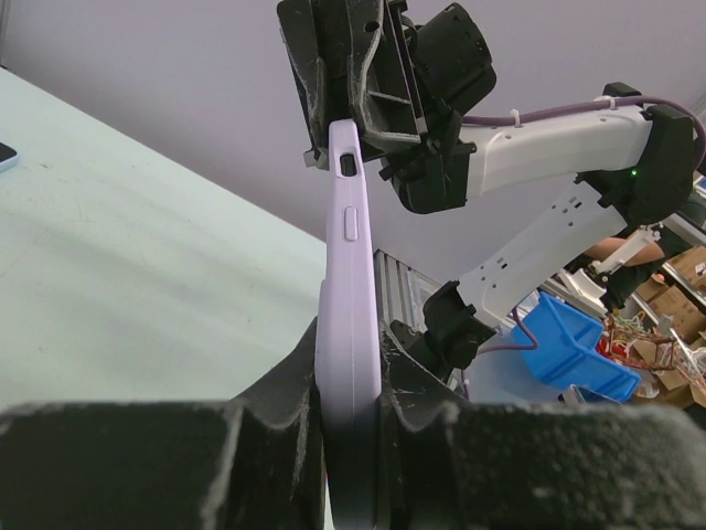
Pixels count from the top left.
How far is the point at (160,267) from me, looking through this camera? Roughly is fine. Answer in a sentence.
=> The camera is separated from the point at (160,267) by 51 cm.
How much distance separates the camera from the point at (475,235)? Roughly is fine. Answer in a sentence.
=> The depth at the point at (475,235) is 86 cm.
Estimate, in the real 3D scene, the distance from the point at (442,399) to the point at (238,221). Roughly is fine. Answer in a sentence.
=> The distance from the point at (442,399) to the point at (238,221) is 63 cm.
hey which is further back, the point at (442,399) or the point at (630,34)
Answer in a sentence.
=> Of the point at (442,399) and the point at (630,34), the camera is farther from the point at (630,34).
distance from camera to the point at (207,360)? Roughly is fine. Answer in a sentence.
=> Judging by eye, the point at (207,360) is 45 cm from the camera.
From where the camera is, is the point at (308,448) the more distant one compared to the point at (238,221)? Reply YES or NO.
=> NO
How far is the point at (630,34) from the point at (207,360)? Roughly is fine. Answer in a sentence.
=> The segment joining the point at (630,34) and the point at (207,360) has a length of 77 cm.
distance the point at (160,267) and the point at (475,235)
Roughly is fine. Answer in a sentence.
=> Between the point at (160,267) and the point at (475,235), the distance is 59 cm.
